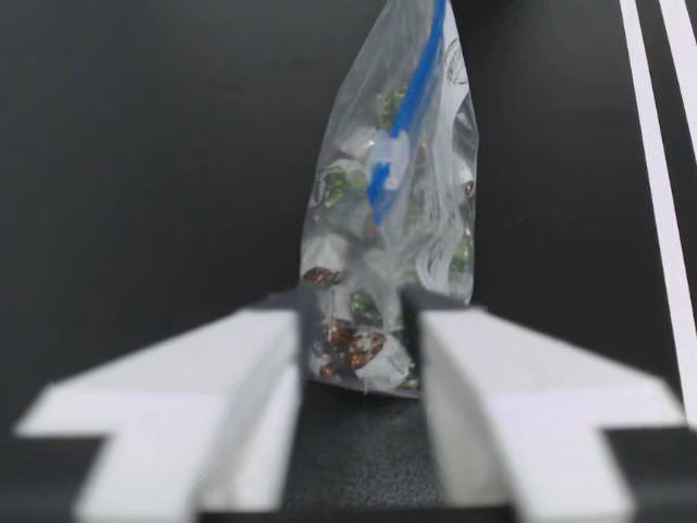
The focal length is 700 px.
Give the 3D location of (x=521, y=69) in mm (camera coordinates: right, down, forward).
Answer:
(95, -119, 436)

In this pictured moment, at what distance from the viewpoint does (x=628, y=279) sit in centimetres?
34.7

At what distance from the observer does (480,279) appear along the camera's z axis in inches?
13.45

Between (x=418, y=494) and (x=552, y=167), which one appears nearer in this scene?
(x=418, y=494)

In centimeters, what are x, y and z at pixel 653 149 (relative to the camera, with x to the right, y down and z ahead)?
(16.4, -6.2, 40.1)

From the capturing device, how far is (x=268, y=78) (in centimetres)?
41.0

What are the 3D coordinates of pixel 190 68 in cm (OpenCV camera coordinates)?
(-10.7, -11.3, 41.2)

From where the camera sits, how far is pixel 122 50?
16.46 inches

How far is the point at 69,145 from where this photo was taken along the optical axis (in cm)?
37.2

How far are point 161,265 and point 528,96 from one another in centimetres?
23.8

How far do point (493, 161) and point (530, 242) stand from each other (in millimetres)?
57

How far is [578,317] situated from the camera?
0.33 meters

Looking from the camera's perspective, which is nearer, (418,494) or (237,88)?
(418,494)

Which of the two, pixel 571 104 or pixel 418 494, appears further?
pixel 571 104

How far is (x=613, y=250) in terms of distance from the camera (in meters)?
0.36

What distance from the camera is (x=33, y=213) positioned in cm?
34.5

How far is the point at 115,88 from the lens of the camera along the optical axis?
39.9cm

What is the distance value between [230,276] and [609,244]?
19.3cm

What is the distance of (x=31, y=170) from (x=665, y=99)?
36.7 cm

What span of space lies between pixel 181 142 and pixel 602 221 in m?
0.23

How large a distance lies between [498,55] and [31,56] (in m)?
0.28
